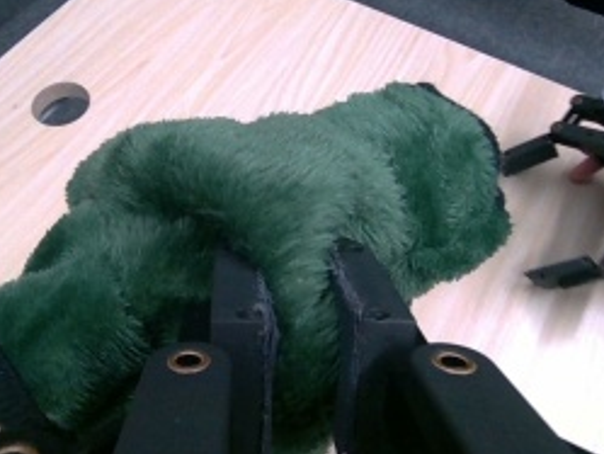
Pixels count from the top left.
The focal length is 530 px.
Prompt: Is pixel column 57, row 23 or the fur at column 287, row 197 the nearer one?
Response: fur at column 287, row 197

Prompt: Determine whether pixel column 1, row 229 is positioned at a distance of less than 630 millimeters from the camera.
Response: Yes

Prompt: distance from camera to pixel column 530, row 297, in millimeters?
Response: 383

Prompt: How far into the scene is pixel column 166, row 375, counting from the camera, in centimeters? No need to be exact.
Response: 6

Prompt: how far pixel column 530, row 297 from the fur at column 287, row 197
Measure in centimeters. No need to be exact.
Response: 34

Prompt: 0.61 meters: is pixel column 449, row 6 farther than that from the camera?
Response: Yes

